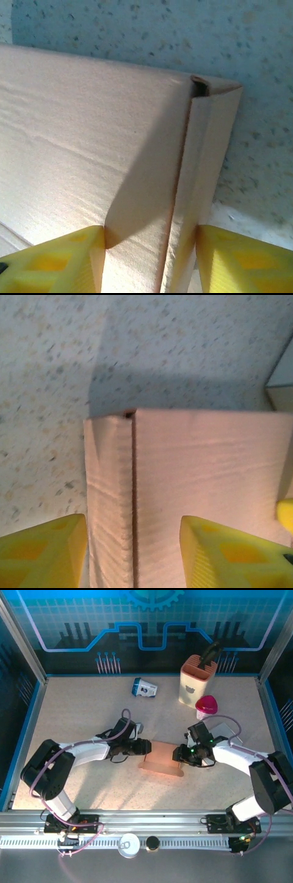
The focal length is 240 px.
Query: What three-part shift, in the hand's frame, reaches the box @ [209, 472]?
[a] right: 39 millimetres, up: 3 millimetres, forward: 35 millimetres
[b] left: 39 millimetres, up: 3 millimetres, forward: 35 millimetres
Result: a
